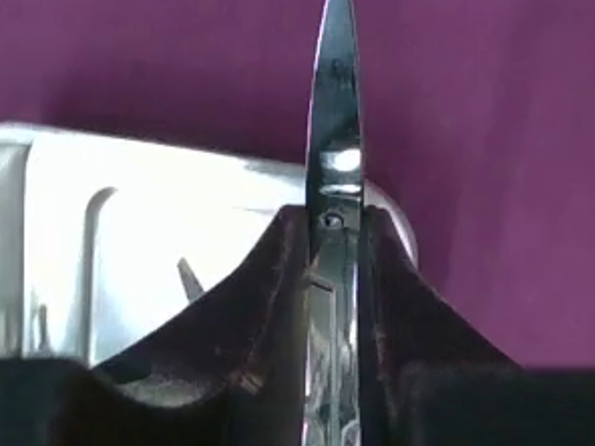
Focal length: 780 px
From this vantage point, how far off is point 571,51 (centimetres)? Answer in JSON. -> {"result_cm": 25.9}
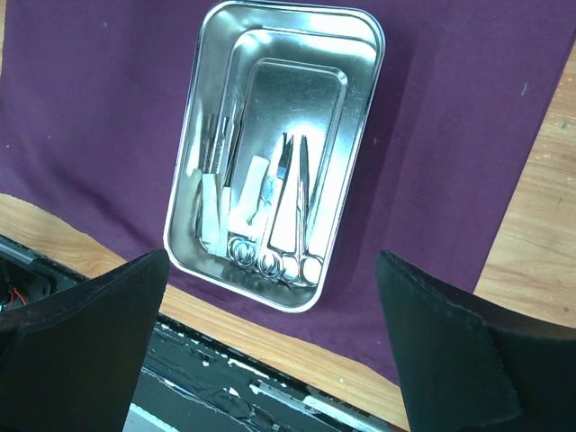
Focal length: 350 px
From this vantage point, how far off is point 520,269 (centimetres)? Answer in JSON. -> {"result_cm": 26.7}
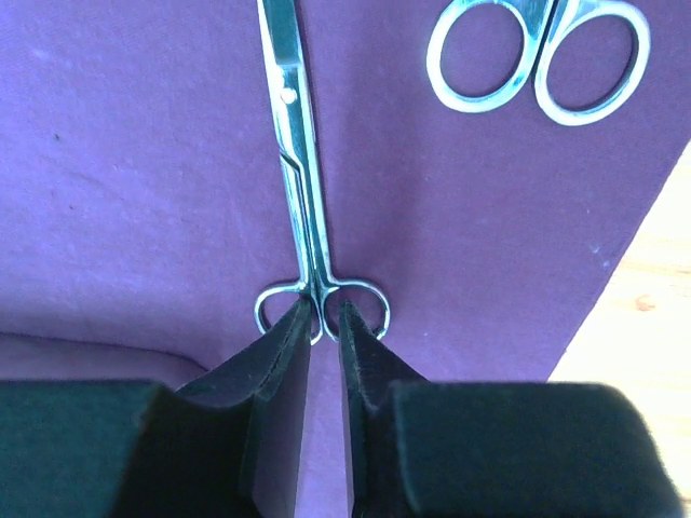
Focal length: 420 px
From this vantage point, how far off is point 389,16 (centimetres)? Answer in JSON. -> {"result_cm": 10.2}
